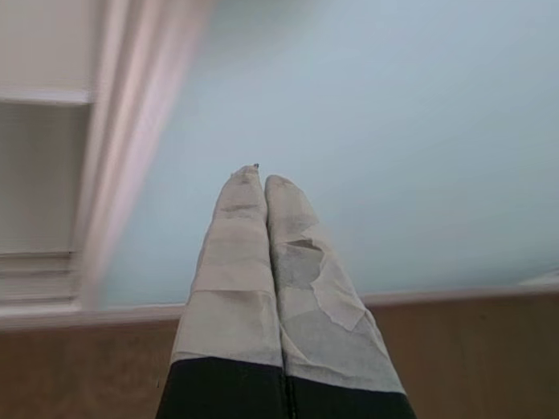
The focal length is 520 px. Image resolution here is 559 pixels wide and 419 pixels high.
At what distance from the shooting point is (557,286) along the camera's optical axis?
1.365m

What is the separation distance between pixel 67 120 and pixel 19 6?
500mm

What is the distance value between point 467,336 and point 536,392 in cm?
20.0

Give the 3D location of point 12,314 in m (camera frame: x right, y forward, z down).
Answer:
(-0.398, 0.728, 0.156)

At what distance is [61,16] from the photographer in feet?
1.300

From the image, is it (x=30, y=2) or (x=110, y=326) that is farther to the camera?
(x=110, y=326)

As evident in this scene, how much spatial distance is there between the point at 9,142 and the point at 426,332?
90.1cm

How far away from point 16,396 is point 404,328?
2.478 ft

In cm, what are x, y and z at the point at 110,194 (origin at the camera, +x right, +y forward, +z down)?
(-14.1, 41.8, -1.2)

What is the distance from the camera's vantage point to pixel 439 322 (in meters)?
1.165

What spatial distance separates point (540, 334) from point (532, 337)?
0.026 metres

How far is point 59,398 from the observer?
0.780m

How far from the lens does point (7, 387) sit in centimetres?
75.3

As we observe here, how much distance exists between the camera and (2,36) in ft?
1.216

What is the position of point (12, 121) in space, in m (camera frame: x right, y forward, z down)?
(-0.444, 0.816, -0.147)

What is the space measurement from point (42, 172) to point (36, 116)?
0.333ft

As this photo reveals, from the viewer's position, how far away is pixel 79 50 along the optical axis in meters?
0.393

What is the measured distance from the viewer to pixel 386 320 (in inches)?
43.32

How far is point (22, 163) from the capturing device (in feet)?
2.632

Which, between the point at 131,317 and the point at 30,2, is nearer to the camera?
the point at 30,2
